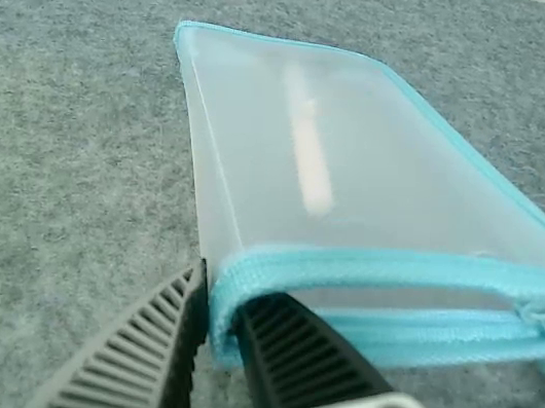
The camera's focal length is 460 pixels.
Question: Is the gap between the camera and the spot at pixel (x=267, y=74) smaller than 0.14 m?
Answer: no

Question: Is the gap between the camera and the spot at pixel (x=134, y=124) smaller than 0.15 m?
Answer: no

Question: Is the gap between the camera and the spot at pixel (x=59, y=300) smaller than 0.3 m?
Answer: yes

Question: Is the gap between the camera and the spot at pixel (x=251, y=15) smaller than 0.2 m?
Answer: no

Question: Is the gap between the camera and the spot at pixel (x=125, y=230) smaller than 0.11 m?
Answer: no

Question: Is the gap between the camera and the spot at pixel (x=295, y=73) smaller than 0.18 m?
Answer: no

